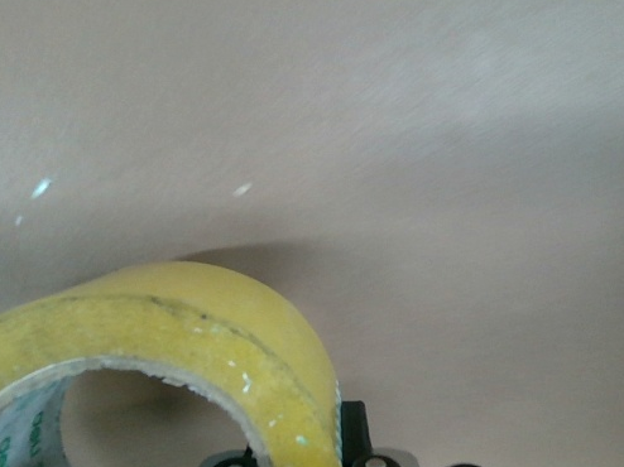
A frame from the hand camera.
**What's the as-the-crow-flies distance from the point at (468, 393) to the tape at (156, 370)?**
Estimated: 131 mm.

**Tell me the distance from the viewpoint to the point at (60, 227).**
It's roughly 169 mm from the lens.

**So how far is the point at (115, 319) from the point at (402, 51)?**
Close to 127 mm.

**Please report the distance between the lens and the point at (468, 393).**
It's 188 mm away.

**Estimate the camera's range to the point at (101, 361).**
Roughly 105 mm from the viewpoint.

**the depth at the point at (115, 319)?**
Roughly 103 mm.

